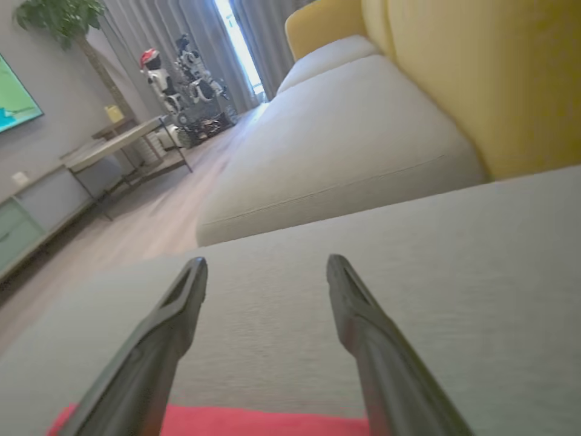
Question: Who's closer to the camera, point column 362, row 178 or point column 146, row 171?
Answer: Point column 362, row 178.

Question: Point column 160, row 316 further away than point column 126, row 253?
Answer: No.

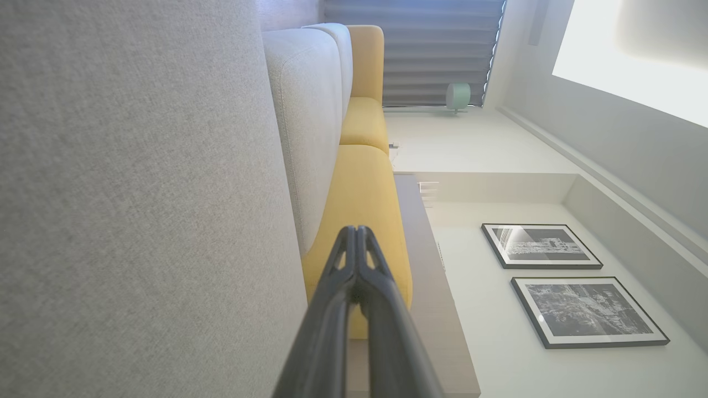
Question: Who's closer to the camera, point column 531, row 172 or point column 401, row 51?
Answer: Point column 531, row 172.

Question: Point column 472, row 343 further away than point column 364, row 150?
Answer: No.

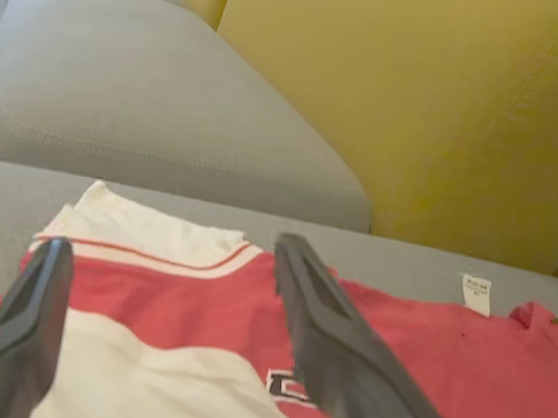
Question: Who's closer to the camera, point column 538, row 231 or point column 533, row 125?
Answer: Point column 533, row 125.

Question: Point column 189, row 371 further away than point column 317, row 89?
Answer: No.

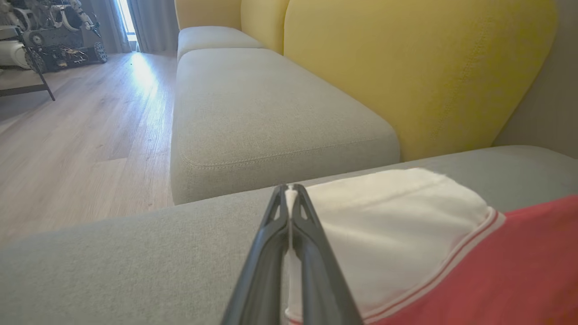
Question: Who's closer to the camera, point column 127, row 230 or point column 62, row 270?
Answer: Point column 62, row 270.

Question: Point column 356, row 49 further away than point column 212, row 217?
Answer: Yes.

